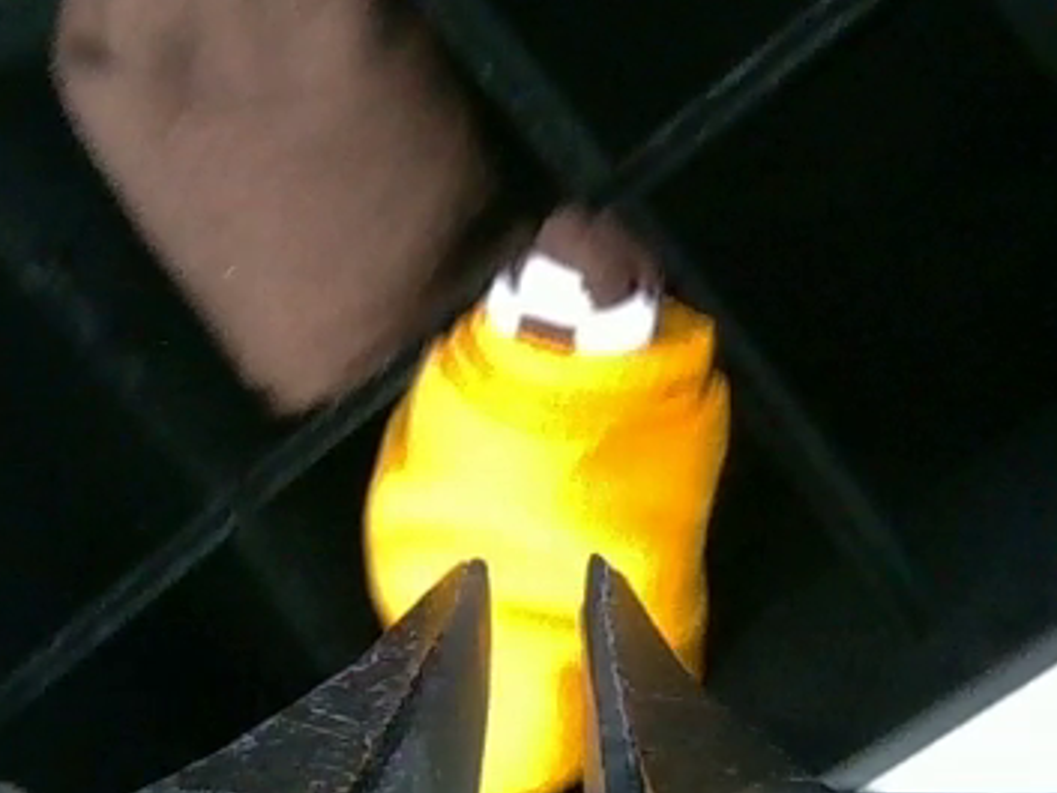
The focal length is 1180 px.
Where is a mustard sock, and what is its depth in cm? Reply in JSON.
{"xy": [528, 459], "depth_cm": 17.0}
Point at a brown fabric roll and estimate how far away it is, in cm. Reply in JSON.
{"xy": [273, 121], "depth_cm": 18.2}
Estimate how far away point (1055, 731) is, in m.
0.241
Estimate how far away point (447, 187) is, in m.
0.195
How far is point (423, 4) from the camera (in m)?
0.177
